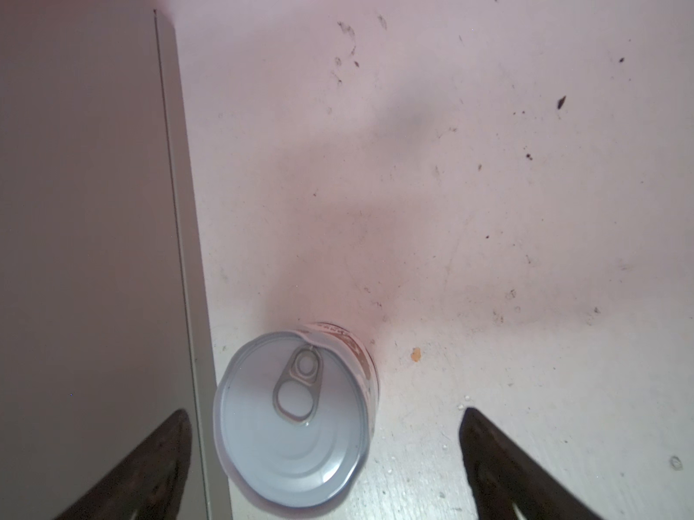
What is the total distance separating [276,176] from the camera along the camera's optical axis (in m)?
0.21

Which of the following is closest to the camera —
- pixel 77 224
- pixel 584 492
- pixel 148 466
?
pixel 148 466

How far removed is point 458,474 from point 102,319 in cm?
20.7

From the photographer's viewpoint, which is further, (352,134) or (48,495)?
(352,134)

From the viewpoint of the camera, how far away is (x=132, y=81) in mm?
191

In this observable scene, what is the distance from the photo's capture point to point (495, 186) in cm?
19.0

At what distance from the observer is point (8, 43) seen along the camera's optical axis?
0.12m

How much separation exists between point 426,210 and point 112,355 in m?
0.19

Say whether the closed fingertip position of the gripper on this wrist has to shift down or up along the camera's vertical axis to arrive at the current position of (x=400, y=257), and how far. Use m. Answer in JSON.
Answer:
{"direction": "up", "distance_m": 0.052}

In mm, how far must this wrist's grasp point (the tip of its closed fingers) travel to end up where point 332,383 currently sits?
35

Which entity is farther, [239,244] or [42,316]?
[239,244]

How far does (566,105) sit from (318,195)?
16.1 centimetres

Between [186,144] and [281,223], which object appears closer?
[281,223]

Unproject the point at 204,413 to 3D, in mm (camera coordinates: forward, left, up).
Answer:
(187, 96, -96)

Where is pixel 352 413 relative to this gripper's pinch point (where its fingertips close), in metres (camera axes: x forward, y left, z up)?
(0.033, -0.012, -0.012)

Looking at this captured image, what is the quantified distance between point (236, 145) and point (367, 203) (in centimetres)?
11.5

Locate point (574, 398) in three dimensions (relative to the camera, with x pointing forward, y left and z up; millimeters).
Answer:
(169, -121, -70)

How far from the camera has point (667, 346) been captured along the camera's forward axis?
0.17 meters

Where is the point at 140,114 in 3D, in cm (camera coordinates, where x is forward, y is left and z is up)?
(19.2, 14.6, 9.6)

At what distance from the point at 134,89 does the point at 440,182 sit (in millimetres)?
220

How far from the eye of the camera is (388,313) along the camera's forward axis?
19.0cm

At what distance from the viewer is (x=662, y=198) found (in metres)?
0.17

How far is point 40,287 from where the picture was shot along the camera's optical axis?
112 mm

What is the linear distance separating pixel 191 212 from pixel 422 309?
183 mm

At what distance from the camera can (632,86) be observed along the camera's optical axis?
0.18m

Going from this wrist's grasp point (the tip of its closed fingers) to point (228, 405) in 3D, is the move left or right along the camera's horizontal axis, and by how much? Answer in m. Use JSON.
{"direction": "left", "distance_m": 0.045}

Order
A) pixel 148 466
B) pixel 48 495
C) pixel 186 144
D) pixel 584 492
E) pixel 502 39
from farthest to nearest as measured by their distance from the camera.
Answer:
1. pixel 186 144
2. pixel 502 39
3. pixel 584 492
4. pixel 48 495
5. pixel 148 466
